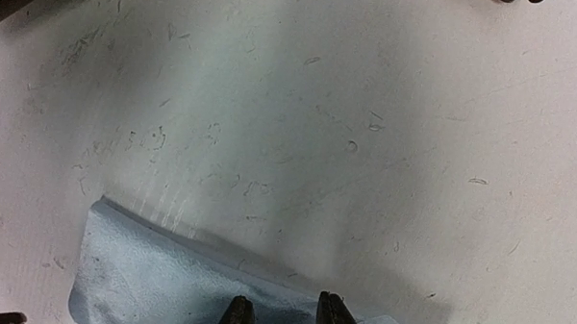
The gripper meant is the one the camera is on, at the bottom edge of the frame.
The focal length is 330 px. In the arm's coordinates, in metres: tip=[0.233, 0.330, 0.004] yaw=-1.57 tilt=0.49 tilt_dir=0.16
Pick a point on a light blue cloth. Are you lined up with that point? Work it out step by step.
Light blue cloth: at (151, 297)
Where the gripper would land: (288, 297)
Gap right in the image ≈ -0.051 m
Gap up in the image ≈ -0.005 m
Image right, in the arm's axes = (cos(yaw), sin(yaw)) = (cos(-1.57), sin(-1.57)) = (0.001, -1.000)
Image up, in the arm's axes = (-sin(yaw), cos(yaw)) = (1.000, 0.001)
Move = gap right × image right + gap up × image up = -0.051 × (0.001, -1.000) + (-0.005) × (1.000, 0.001) = (-0.005, 0.051) m
Target = tip + move = (0.233, 0.330) + (-0.005, 0.051) = (0.228, 0.381) m
Distance to move = √((-0.005)² + 0.051²) = 0.051 m
Lined up (within 0.02 m)? 0.051 ≥ 0.02, so no
